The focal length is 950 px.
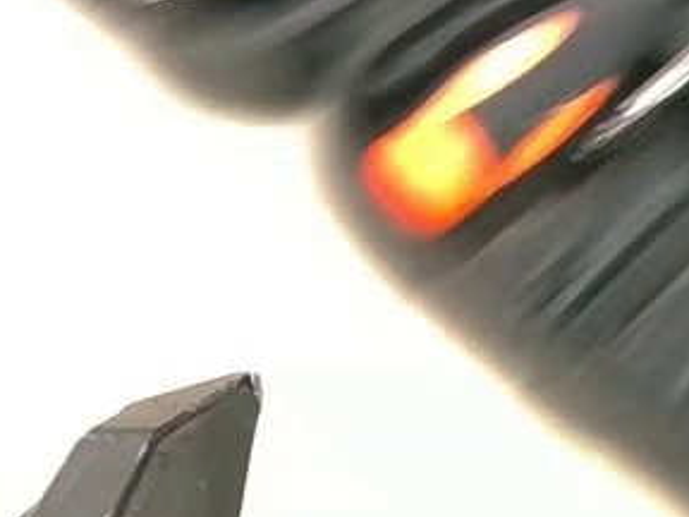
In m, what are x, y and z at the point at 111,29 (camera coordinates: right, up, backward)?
(-0.054, 0.053, -0.240)

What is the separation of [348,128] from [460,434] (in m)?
0.076

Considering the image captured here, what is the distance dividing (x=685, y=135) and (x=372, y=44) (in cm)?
7.5

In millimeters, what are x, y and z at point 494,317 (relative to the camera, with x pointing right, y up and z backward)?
(30, -12, -188)

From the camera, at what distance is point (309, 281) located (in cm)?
19.8

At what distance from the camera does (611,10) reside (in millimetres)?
229

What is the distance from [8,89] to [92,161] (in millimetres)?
31

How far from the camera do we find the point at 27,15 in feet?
0.808

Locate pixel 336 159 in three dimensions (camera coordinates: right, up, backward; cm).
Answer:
(-0.1, 2.1, -21.2)

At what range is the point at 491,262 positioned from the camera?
0.195m

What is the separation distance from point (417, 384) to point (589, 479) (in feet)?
0.124

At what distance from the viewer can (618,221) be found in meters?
0.198

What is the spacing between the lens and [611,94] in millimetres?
215

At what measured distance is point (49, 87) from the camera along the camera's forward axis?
0.768 feet

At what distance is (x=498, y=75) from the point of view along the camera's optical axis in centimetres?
21.9

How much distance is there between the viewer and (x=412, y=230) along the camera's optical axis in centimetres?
20.1

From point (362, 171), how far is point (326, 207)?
12mm

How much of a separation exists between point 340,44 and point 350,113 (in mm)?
21
